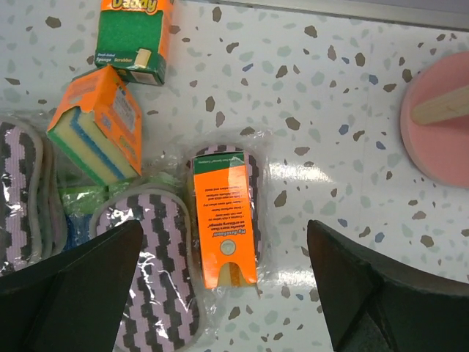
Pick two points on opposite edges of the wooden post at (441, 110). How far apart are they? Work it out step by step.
Real size ≈ 2.9 cm
Opposite edges: (438, 96), (444, 120)
Size in the image = sqrt((444 - 438)^2 + (120 - 96)^2) = 25 px
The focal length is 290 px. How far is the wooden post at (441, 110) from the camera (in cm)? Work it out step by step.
Distance from the camera = focal length * real size / size in the image = 290 * 2.9 / 25 = 33.6 cm
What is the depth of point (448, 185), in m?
0.40
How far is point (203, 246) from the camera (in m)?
0.25
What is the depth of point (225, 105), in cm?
37.5
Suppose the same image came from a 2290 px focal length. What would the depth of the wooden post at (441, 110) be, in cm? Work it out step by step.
Distance from the camera = focal length * real size / size in the image = 2290 * 2.9 / 25 = 265.6 cm
